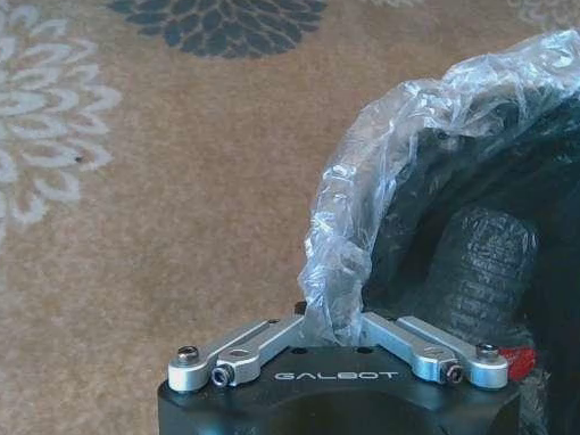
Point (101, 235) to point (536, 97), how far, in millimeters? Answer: Roughly 443 mm.
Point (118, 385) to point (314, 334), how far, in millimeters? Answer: Roughly 329 mm.
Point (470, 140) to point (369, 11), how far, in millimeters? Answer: Roughly 707 mm.
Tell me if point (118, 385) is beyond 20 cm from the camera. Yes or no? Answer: Yes.
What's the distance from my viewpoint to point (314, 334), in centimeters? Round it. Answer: I'd say 17 cm.
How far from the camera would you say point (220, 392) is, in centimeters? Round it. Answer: It's about 13 cm away.
